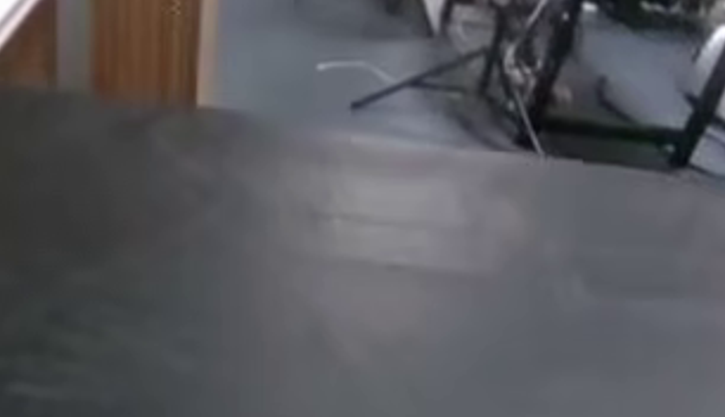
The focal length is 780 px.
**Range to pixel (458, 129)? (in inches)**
91.6 inches

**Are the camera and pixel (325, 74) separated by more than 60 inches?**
Yes

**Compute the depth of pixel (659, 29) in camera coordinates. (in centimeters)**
361.6 centimeters

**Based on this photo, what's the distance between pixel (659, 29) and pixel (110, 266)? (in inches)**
144.9 inches

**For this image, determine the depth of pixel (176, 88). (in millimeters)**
895 millimeters

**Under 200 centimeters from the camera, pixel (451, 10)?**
No

